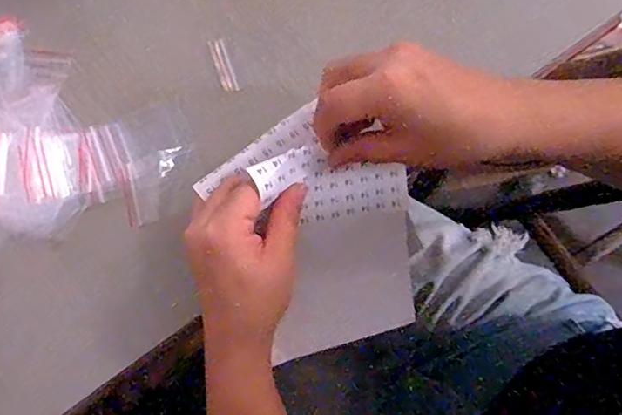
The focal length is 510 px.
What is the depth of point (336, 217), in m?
0.318
